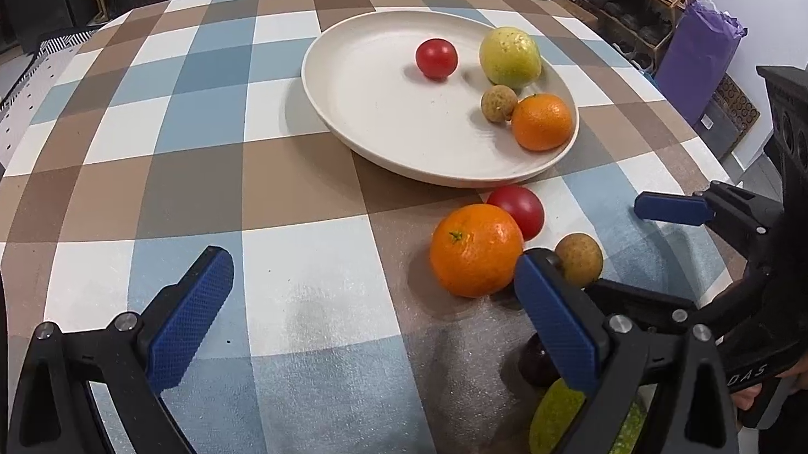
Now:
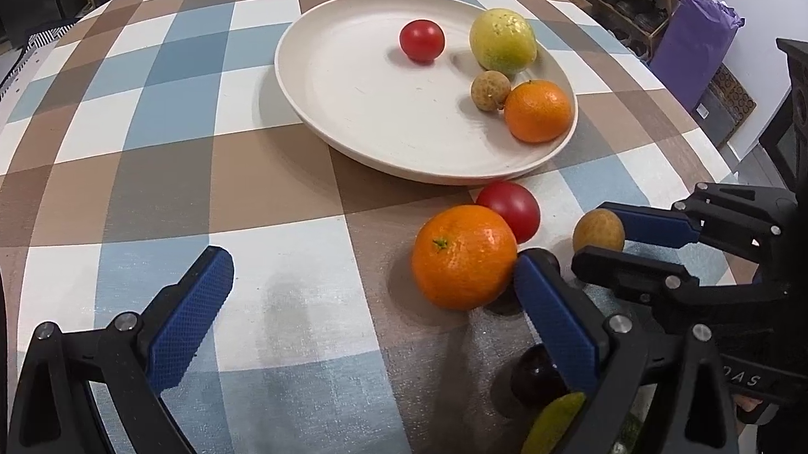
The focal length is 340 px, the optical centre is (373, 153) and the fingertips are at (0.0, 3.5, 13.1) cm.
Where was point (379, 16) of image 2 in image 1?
[395, 33]
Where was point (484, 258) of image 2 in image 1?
[493, 249]
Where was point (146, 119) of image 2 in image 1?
[175, 125]
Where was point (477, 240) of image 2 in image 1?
[487, 233]
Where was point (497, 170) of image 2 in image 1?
[505, 174]
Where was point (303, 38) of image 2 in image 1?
[326, 53]
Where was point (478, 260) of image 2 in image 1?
[488, 250]
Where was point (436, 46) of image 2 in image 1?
[449, 64]
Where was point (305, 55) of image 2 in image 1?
[328, 69]
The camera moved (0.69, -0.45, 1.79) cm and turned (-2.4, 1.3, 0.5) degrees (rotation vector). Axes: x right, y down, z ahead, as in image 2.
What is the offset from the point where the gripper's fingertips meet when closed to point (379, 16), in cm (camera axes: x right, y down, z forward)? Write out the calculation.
In image 1: (395, 33)
Lens distortion: small
Corrected for the turn = (395, 33) rotated by (2.4, -1.3, -0.5) degrees = (386, 17)
Shift in x = 386 − 379 = 7 px, too small to triangulate
Estimated depth ≈ 27.0 cm
Right of the camera ≈ 0.5 cm
Down from the camera ≈ -11.6 cm
Offset = (right, down, depth) − fingertips = (0.5, -11.6, 27.0) − (0.0, 3.5, 13.1) = (0.5, -15.1, 13.9) cm
Would the fingertips close on that exact spot? no
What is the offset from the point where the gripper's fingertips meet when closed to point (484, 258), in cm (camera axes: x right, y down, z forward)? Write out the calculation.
In image 1: (493, 249)
Lens distortion: small
Corrected for the turn = (493, 249) rotated by (2.4, -1.3, -0.5) degrees = (484, 232)
Shift in y = 232 − 258 = -26 px
Pixels from centre = 232 − 153 = 79 px
Depth = (focal length × move down − pixels from centre × move ahead) ÷ shift = (340 × (-0.45) − 79 × 1.79) ÷ (-26) = (-153 − 141.41) ÷ (-26) = -294.41 ÷ (-26) = 11.3 cm
Right of the camera ≈ 4.0 cm
Down from the camera ≈ 3.8 cm
Offset = (right, down, depth) − fingertips = (4.0, 3.8, 11.3) − (0.0, 3.5, 13.1) = (4.0, 0.3, -1.8) cm
Would the fingertips close on that exact spot? maybe
